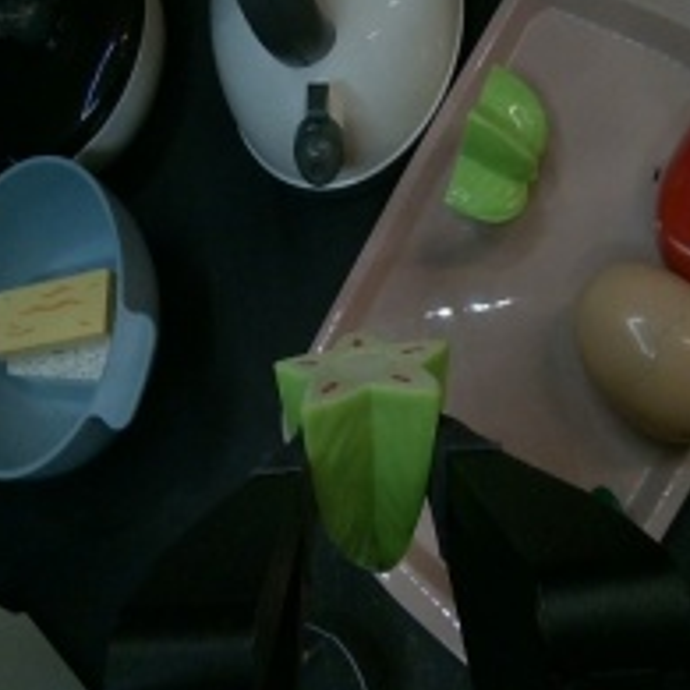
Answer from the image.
**Question:** Say which is nearer to the lens: the beige egg near (667, 345) or the pink board near (613, 44).
**Answer:** The beige egg is nearer.

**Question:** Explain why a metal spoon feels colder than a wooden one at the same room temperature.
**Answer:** Metal conducts heat away from your hand faster than wood does.

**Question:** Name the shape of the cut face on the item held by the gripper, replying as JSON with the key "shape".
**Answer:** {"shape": "star"}

**Question:** What depth does the camera see the spot near (330, 8) at?
**Answer:** The depth is 23.3 cm.

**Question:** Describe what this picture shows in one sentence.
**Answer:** A black gripper holds a green star-shaped piece of fruit above a dark surface, near a pink tray with another green piece, an egg and a red object, with a blue bowl and a white lidded container nearby.

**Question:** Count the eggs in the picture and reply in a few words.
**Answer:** Just one egg.

